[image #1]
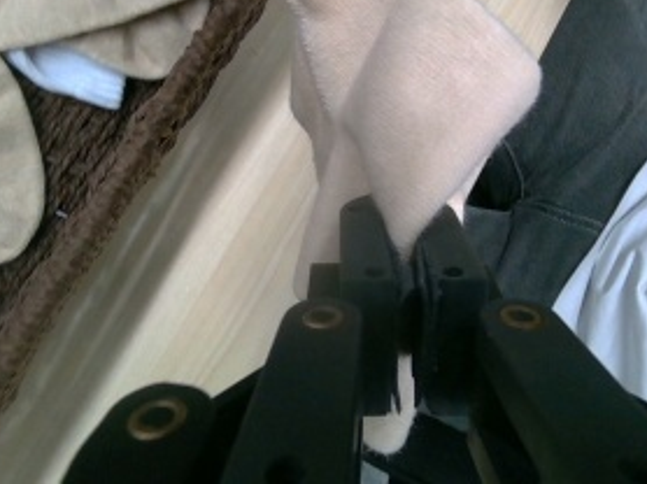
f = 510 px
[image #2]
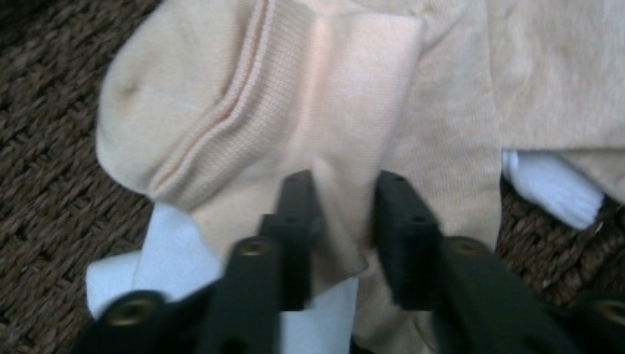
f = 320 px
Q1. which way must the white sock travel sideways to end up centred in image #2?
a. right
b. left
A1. b

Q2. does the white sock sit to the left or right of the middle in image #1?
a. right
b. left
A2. b

